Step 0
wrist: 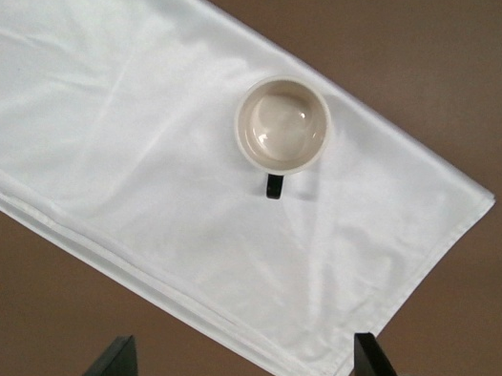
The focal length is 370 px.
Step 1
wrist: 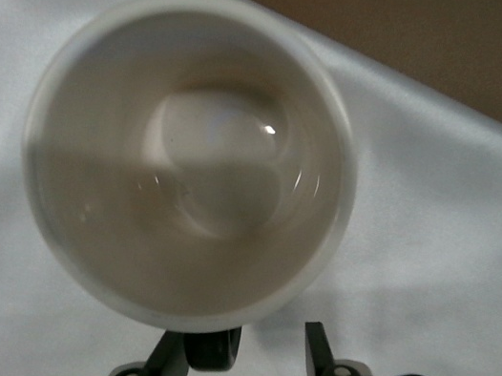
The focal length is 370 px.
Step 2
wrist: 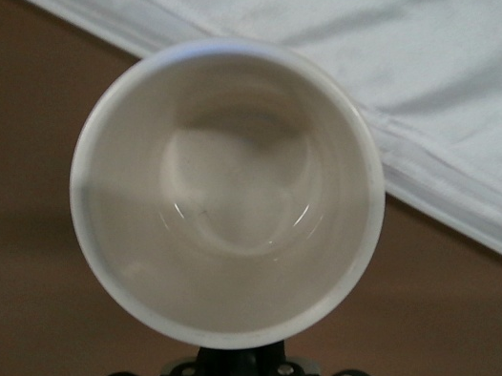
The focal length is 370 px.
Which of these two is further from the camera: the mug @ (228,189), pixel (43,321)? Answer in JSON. {"answer": "pixel (43,321)"}
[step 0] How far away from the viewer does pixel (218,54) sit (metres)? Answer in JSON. {"answer_m": 0.439}
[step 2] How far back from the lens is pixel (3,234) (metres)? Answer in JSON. {"answer_m": 0.304}
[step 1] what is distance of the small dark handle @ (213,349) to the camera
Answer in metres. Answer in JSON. {"answer_m": 0.139}
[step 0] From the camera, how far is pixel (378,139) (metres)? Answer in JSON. {"answer_m": 0.430}
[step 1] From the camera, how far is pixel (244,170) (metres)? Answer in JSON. {"answer_m": 0.186}
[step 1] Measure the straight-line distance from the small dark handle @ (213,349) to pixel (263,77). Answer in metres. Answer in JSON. {"answer_m": 0.121}
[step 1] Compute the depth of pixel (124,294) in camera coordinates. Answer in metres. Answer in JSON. {"answer_m": 0.120}
